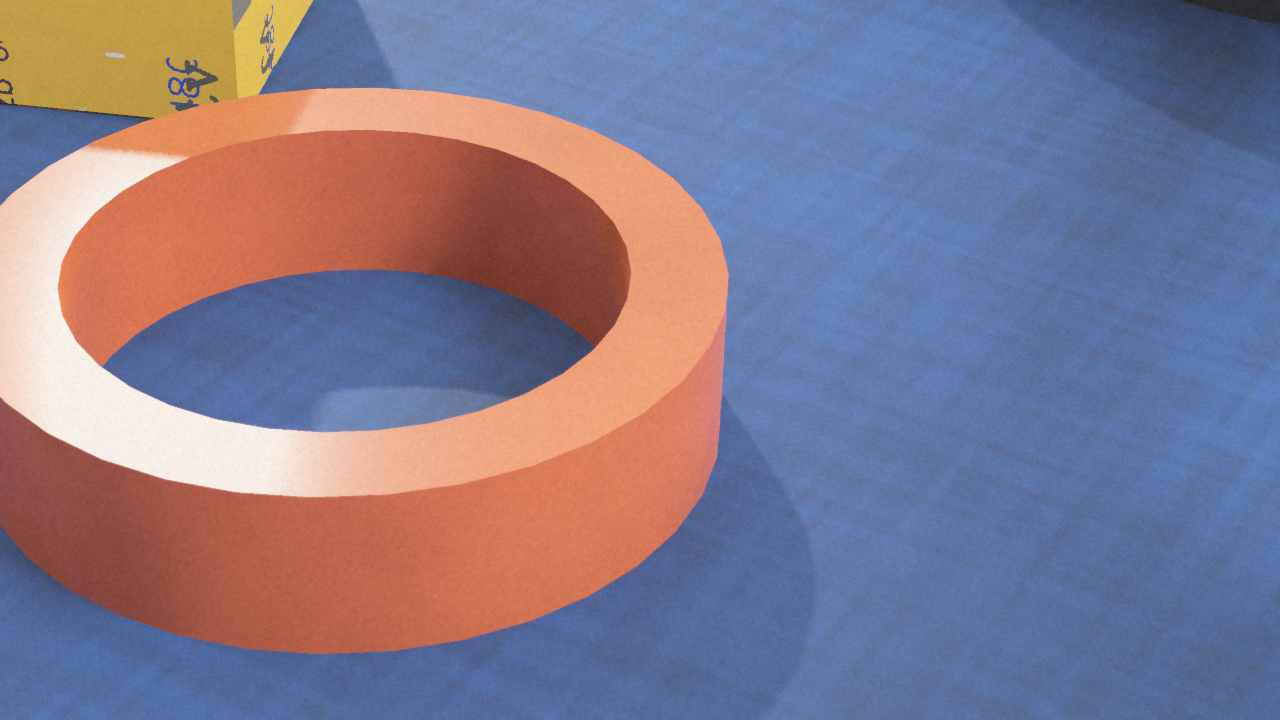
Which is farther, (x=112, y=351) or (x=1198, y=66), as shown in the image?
(x=1198, y=66)

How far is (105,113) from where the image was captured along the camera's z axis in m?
0.424

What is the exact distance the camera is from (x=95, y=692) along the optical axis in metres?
0.306

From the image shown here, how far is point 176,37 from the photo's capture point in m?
0.414

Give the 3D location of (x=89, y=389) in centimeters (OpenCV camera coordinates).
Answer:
(-6.8, 0.4, 31.7)

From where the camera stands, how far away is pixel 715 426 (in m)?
0.344

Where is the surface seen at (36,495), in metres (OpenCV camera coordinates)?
(-0.075, 0.017, 0.318)

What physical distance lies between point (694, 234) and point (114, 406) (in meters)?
0.085

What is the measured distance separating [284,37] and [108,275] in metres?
0.096

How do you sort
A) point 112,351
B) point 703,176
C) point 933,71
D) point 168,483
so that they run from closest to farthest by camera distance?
point 168,483 < point 112,351 < point 703,176 < point 933,71

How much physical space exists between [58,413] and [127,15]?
0.389 ft

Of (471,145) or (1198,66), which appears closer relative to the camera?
(471,145)

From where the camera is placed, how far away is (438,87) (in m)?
0.436

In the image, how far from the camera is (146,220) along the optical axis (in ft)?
1.194

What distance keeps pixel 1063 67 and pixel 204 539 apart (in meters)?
0.205

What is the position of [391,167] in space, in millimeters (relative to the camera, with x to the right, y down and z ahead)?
(-37, -28, 377)

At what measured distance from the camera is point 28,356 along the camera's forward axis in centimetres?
32.2

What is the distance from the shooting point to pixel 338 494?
0.301m

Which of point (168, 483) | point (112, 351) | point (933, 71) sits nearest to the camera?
point (168, 483)

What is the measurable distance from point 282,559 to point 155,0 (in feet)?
0.451

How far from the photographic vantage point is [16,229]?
1.141 ft

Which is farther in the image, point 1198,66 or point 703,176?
point 1198,66
